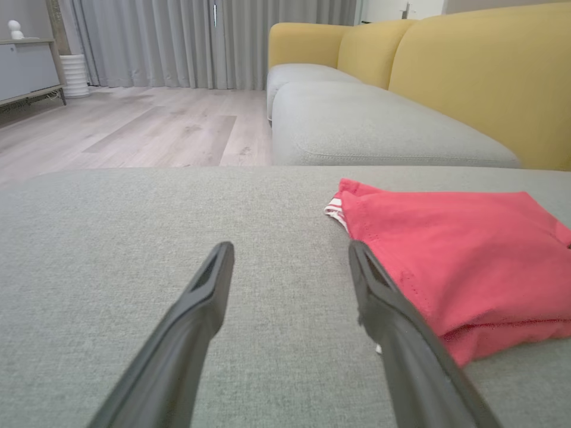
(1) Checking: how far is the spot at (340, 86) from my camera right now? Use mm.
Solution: 1239 mm
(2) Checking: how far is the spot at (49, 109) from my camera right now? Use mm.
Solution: 2313 mm
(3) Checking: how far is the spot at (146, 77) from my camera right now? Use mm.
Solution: 3384 mm
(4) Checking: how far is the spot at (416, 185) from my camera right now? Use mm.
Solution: 360 mm
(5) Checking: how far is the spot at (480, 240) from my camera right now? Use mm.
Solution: 184 mm
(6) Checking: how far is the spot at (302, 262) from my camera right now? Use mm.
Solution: 228 mm
